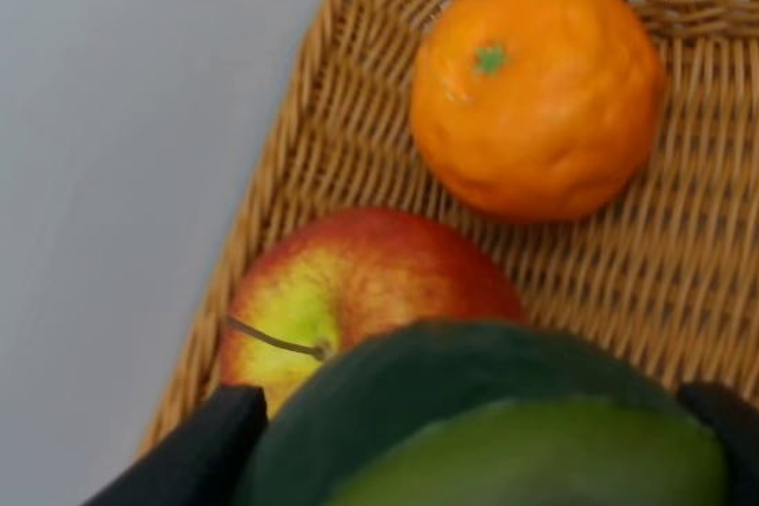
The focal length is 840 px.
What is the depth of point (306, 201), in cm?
24.5
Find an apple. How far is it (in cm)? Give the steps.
Pixel: (357, 274)
Edges: (221, 345), (476, 248)
Size in pixels = √((476 - 221)² + (345 - 248)²) = 273 px
Physical size ≈ 6.5 cm
Distance from the camera = focal length · physical size / size in pixels = 840 · 6.5 / 273 = 20.0 cm
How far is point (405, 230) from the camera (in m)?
0.194
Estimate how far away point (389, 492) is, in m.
0.077
